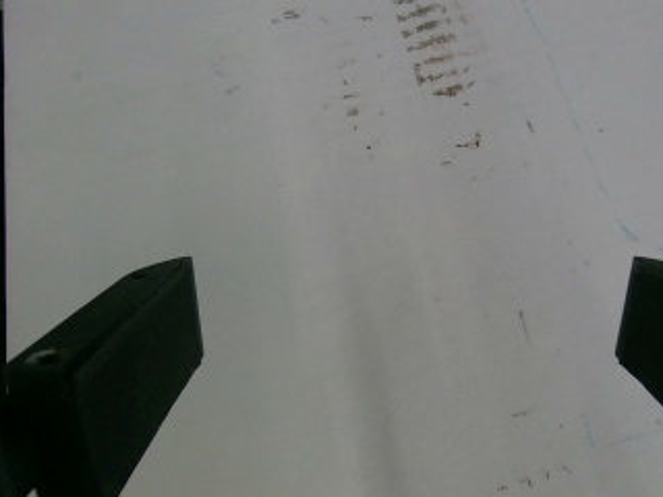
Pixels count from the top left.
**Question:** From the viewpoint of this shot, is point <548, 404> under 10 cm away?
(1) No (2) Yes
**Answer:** 1

